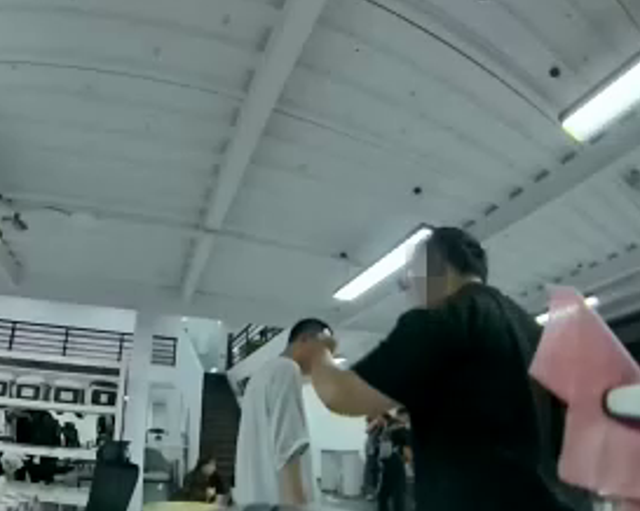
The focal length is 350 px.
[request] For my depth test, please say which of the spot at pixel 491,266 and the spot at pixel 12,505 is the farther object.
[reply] The spot at pixel 491,266 is further.
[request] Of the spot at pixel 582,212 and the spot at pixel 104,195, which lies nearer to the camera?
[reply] The spot at pixel 104,195 is nearer.
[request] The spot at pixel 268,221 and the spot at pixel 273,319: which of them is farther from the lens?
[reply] The spot at pixel 273,319 is deeper.
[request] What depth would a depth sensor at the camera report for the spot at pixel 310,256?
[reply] Approximately 3.35 m.
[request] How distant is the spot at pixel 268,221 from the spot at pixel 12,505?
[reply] They're about 2.62 m apart.
